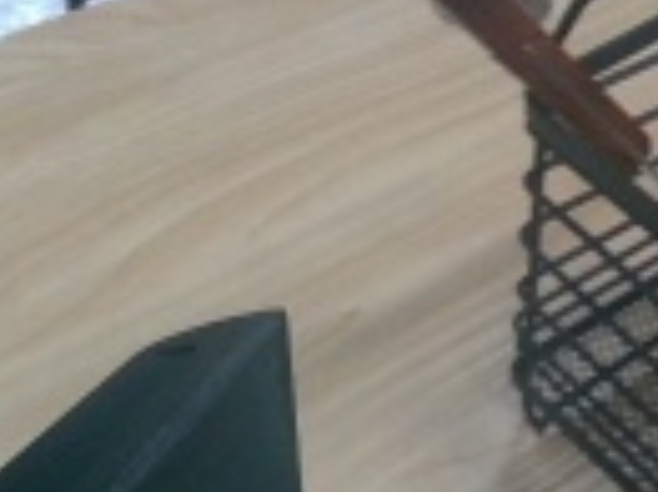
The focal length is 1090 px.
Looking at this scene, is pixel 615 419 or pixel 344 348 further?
pixel 344 348

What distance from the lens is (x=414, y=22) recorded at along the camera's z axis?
1.464 feet

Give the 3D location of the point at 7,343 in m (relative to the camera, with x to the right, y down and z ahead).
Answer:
(-0.089, 0.029, 0.348)

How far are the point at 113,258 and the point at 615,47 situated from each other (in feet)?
0.635

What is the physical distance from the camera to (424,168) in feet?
1.270

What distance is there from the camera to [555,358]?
1.037 ft

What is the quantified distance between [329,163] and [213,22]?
3.68 inches

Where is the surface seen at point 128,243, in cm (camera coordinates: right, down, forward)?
(-6.0, 0.0, 37.4)

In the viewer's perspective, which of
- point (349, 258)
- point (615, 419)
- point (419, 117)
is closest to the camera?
point (615, 419)

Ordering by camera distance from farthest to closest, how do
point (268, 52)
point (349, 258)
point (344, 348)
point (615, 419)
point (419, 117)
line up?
1. point (268, 52)
2. point (419, 117)
3. point (349, 258)
4. point (344, 348)
5. point (615, 419)

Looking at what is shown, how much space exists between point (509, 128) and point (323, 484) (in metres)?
0.160

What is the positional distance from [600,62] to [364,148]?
17.4cm

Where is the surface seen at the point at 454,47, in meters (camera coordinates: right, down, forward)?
(0.050, -0.077, 0.434)

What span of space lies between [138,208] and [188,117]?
47mm

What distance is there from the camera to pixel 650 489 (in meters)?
0.288

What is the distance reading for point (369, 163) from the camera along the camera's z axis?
39.2 centimetres

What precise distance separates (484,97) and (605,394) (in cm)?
14.3

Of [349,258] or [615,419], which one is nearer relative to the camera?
[615,419]

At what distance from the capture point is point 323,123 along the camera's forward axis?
0.407 meters

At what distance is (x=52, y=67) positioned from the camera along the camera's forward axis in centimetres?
44.0

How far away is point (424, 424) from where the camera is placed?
0.312m

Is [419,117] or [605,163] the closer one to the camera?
[605,163]

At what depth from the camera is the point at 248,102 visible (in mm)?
418
